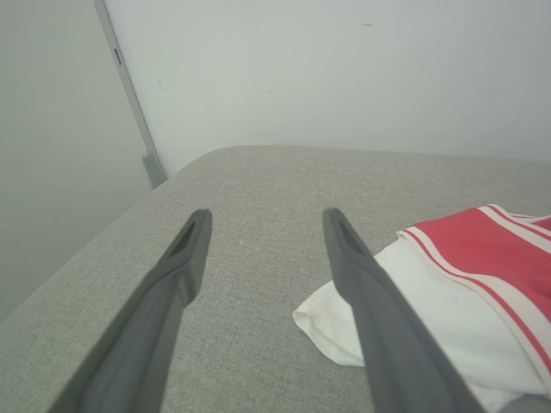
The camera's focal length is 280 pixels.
The camera is separated from the spot at (515, 349) by sixteen centimetres.
The camera is separated from the spot at (420, 289) by twenty-one centimetres.
The camera is separated from the spot at (386, 34) by forty-nine centimetres.
